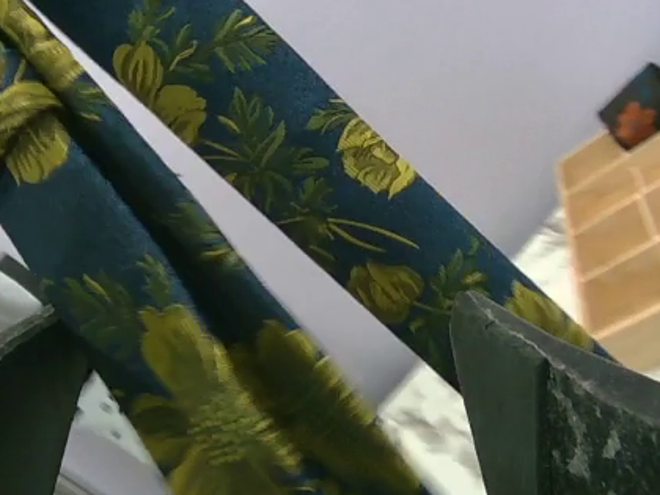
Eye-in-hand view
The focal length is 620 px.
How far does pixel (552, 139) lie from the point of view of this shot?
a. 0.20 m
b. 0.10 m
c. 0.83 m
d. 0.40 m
c.

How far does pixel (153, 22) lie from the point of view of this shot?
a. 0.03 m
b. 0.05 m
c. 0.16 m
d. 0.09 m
c.

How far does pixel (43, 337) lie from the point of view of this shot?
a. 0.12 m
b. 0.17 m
a.

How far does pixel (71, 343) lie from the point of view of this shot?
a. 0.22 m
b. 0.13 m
b.

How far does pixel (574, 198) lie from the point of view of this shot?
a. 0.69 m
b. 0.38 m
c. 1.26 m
a.

